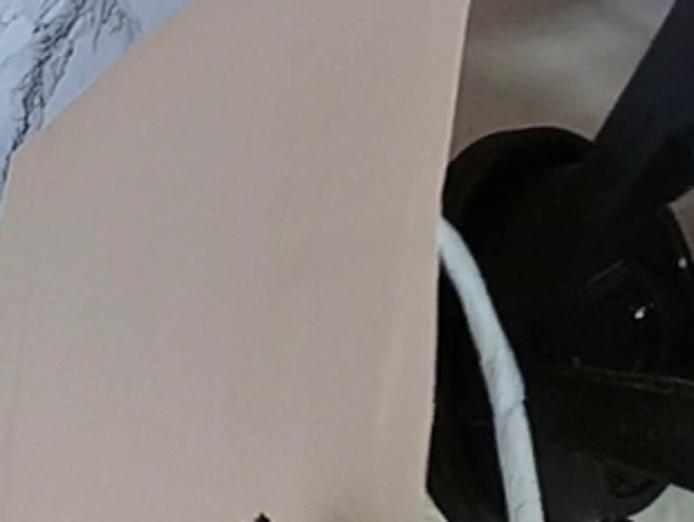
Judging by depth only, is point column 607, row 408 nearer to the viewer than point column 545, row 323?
Yes
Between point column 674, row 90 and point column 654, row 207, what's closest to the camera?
Should be point column 674, row 90.
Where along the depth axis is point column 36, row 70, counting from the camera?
The depth is 379 mm.
